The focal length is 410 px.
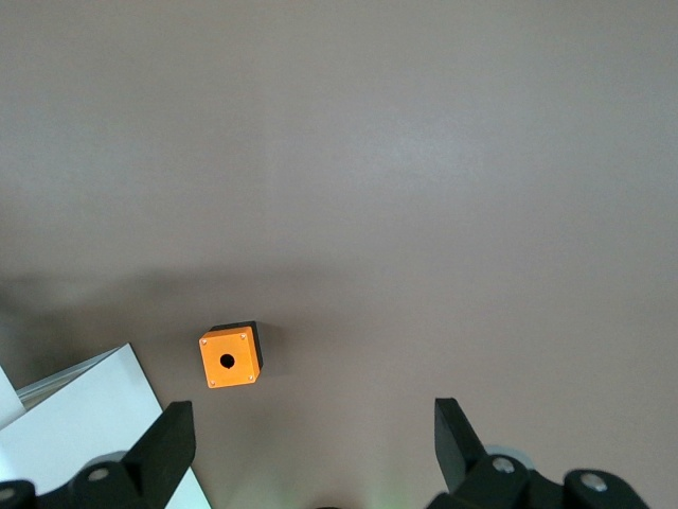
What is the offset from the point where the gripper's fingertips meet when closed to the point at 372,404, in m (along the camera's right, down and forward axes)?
(0.062, 0.185, 0.511)

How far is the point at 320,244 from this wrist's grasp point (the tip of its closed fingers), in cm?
48.0

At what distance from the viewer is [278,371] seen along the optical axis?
2.193 ft

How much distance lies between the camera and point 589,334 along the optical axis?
651mm

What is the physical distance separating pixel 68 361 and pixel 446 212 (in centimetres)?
65.8

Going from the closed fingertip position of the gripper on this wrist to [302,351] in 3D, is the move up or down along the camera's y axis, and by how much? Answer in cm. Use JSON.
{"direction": "down", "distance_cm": 9.4}

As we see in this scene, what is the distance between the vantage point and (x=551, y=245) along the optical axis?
63.2 cm

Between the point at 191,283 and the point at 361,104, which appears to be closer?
the point at 361,104

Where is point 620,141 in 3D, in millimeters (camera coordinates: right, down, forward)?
(417, -171, 608)

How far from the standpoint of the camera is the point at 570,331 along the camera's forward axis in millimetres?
651

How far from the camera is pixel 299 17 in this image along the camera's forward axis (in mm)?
590

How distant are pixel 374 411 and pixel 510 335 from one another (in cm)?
25.3

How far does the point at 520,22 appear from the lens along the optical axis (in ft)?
1.923

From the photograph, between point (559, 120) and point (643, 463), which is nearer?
point (559, 120)

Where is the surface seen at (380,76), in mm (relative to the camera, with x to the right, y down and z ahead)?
(58, -263, 600)

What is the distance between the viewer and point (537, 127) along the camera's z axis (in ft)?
1.991

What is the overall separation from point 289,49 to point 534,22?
1.168 feet

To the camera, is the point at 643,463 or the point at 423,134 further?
the point at 643,463

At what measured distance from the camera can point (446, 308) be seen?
0.649 meters

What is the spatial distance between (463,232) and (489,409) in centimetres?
29.8

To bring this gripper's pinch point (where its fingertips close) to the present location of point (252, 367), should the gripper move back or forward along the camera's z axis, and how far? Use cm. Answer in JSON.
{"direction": "forward", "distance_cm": 43.8}

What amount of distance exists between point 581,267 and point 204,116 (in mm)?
623

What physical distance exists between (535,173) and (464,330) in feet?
0.868

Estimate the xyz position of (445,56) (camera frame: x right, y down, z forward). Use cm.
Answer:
(15.2, -29.1, 59.5)

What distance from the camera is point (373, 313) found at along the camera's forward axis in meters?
0.652
